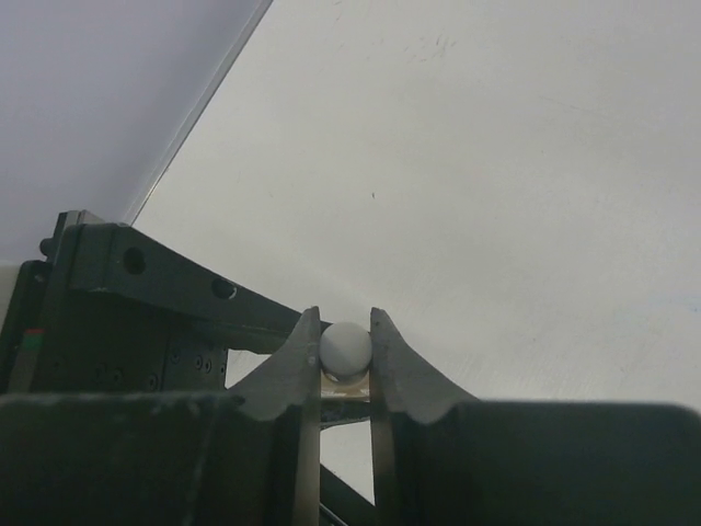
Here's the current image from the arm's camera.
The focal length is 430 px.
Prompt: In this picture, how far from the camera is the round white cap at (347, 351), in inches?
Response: 4.6in, roughly.

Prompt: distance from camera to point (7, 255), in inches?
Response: 21.1in or so.

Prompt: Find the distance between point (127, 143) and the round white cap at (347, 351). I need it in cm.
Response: Best guess: 61.2cm.

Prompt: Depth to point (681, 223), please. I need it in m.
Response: It's about 0.383m away.

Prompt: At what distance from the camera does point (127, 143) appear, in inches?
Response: About 23.6in.

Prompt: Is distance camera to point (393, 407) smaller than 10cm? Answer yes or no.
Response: yes

